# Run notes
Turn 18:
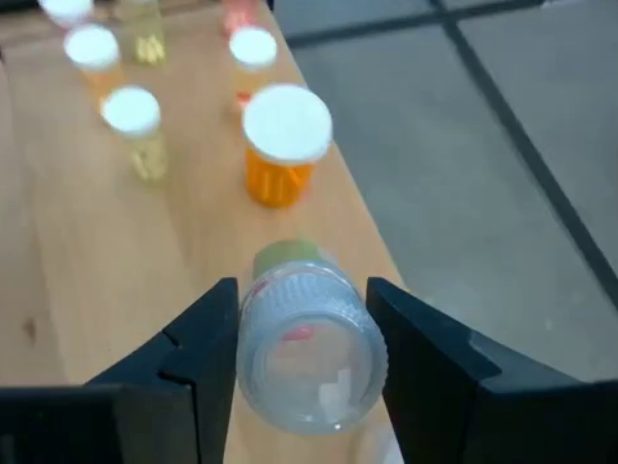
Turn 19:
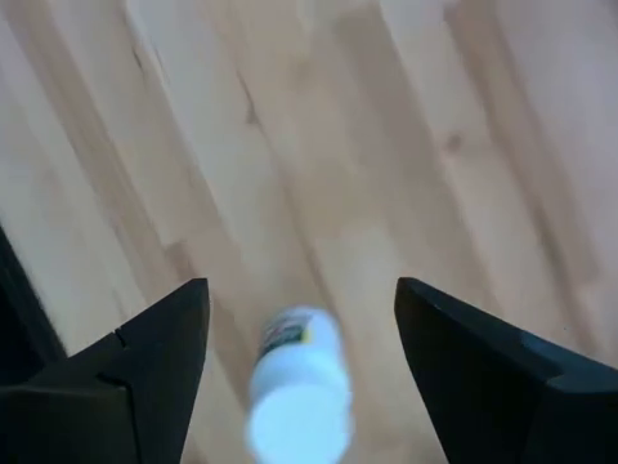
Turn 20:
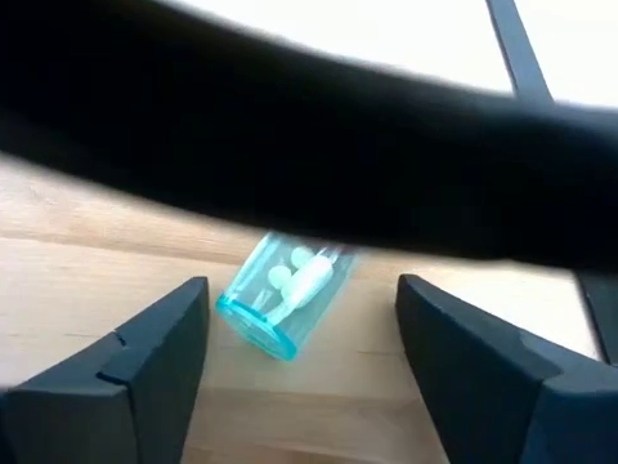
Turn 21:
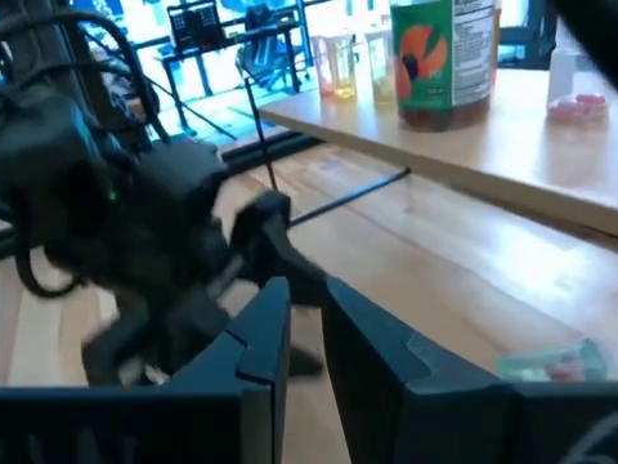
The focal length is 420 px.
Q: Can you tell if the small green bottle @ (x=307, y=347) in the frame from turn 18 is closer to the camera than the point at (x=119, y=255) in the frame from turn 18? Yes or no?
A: yes
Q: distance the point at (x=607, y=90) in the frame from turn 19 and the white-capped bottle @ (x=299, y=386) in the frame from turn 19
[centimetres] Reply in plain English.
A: The real-world distance between the point at (x=607, y=90) in the frame from turn 19 and the white-capped bottle @ (x=299, y=386) in the frame from turn 19 is approximately 23.0 cm.
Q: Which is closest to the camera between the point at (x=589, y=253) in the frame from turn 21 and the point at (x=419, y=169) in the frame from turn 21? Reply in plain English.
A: Out of the point at (x=589, y=253) in the frame from turn 21 and the point at (x=419, y=169) in the frame from turn 21, closest to the camera is the point at (x=419, y=169) in the frame from turn 21.
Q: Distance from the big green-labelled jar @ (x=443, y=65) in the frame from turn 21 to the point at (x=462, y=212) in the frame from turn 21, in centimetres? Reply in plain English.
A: The 3D distance between the point at (x=462, y=212) in the frame from turn 21 and the big green-labelled jar @ (x=443, y=65) in the frame from turn 21 comes to 24.2 cm.
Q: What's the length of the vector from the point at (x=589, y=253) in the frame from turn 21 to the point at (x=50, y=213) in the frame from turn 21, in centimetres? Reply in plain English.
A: Between the point at (x=589, y=253) in the frame from turn 21 and the point at (x=50, y=213) in the frame from turn 21, the distance is 42.3 cm.
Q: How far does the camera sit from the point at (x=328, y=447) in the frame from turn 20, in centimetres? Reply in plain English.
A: Looking through the camera, the point at (x=328, y=447) in the frame from turn 20 is about 8.7 cm away.
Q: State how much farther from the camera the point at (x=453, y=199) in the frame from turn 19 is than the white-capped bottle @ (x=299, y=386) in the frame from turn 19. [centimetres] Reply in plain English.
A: Relative to the white-capped bottle @ (x=299, y=386) in the frame from turn 19, the point at (x=453, y=199) in the frame from turn 19 is further back by 7.6 cm.
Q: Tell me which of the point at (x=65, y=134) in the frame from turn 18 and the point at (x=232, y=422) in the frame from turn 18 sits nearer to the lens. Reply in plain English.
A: Of the point at (x=65, y=134) in the frame from turn 18 and the point at (x=232, y=422) in the frame from turn 18, the lower depth value goes to the point at (x=232, y=422) in the frame from turn 18.
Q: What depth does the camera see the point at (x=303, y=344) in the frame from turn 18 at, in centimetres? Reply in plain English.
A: By my estimate, the point at (x=303, y=344) in the frame from turn 18 is 8.3 cm from the camera.
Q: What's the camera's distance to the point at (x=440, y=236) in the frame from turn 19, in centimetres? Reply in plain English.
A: The point at (x=440, y=236) in the frame from turn 19 appears at a camera distance of 25.7 cm.
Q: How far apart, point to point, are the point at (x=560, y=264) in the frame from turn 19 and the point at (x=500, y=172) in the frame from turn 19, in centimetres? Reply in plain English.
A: The straight-line distance between the point at (x=560, y=264) in the frame from turn 19 and the point at (x=500, y=172) in the frame from turn 19 is 6.6 cm.
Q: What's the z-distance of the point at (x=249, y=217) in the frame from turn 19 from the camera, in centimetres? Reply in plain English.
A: The estimated depth of the point at (x=249, y=217) in the frame from turn 19 from the camera is 25.6 cm.
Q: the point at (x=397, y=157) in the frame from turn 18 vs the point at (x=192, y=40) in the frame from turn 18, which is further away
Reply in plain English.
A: Between the point at (x=192, y=40) in the frame from turn 18 and the point at (x=397, y=157) in the frame from turn 18, the one that lies farther from the camera is the point at (x=397, y=157) in the frame from turn 18.
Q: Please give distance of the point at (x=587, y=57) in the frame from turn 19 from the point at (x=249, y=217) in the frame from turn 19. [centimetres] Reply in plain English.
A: From the point at (x=587, y=57) in the frame from turn 19 to the point at (x=249, y=217) in the frame from turn 19 it is 20.9 cm.
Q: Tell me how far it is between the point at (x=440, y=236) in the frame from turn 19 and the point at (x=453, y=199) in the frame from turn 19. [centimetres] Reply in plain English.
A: A string stretched from the point at (x=440, y=236) in the frame from turn 19 to the point at (x=453, y=199) in the frame from turn 19 would measure 2.3 cm.
